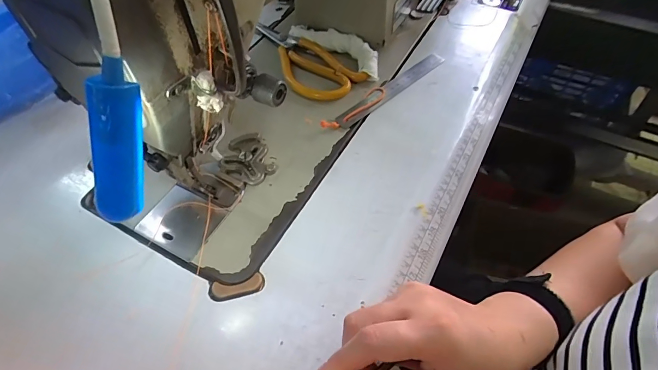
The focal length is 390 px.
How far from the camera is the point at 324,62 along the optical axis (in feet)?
1.50

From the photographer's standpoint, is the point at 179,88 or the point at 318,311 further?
the point at 318,311

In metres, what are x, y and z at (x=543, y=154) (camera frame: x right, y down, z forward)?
(0.658, -0.095, 1.188)

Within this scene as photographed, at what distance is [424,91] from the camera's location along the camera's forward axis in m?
0.45

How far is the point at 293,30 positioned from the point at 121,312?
1.219ft

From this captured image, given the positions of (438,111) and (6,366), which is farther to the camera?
(438,111)

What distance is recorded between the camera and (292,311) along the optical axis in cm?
29.5

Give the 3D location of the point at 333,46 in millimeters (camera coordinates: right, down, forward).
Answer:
(5, -172, 480)

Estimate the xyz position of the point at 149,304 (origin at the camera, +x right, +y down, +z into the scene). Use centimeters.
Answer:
(-13.9, 9.3, 30.0)

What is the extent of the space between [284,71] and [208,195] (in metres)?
0.19

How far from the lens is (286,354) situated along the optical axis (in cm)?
27.6

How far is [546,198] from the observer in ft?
3.54

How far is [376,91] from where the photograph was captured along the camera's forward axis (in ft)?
1.44

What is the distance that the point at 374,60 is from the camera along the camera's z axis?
0.45 meters

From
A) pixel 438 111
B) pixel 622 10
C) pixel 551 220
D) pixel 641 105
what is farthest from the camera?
pixel 641 105

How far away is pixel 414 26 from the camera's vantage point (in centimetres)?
52.9

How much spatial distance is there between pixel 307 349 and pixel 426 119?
271 mm

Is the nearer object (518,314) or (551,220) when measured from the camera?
(518,314)

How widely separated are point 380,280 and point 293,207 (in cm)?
10.0

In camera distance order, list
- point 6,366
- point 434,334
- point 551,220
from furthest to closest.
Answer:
point 551,220
point 6,366
point 434,334

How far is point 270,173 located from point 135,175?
18.0 centimetres

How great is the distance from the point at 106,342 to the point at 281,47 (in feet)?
1.17

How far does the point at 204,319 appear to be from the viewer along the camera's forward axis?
0.29 meters
